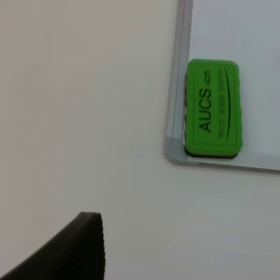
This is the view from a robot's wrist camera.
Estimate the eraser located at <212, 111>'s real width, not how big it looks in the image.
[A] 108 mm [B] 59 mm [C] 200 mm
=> B
